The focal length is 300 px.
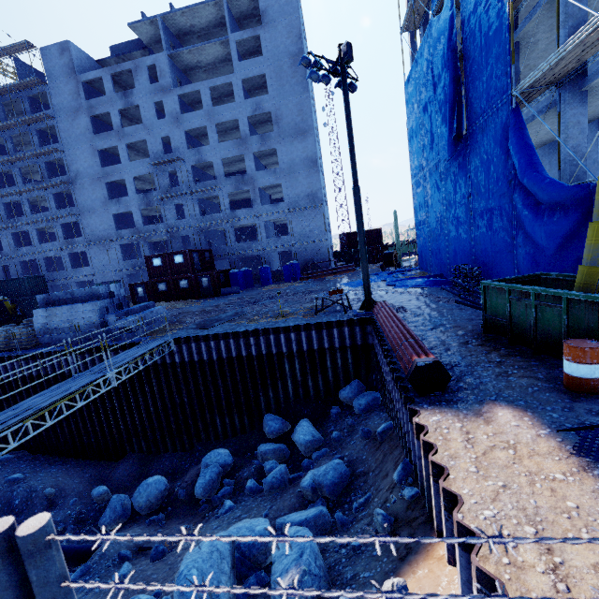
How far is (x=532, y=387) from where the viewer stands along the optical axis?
587 centimetres

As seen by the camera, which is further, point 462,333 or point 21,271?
point 21,271

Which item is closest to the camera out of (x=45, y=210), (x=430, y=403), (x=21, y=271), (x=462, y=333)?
(x=430, y=403)

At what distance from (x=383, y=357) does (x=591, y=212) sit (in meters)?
7.10

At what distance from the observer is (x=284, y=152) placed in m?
35.2

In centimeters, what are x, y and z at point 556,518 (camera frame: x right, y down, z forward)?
(285, 242, 332)

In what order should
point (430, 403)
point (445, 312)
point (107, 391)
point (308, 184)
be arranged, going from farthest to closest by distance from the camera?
1. point (308, 184)
2. point (107, 391)
3. point (445, 312)
4. point (430, 403)

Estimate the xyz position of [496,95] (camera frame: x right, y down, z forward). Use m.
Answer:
(8.07, -8.34, 12.27)

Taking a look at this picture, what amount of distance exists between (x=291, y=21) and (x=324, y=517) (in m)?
43.9

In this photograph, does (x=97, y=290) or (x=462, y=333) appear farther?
(x=97, y=290)

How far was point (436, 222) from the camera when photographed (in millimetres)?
21578

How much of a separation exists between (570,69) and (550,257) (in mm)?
6446

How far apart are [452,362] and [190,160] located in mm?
38869

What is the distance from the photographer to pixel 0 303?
65.9ft

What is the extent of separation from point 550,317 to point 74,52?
54.6 m

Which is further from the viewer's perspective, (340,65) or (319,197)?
(319,197)

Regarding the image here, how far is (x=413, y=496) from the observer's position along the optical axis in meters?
5.76

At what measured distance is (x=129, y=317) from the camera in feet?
53.1

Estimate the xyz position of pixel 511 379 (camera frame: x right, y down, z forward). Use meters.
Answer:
(4.47, 1.69, 6.32)

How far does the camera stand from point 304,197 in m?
35.8

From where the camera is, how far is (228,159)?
38.4 m

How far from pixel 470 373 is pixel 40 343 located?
20.8 metres

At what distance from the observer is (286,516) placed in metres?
7.92
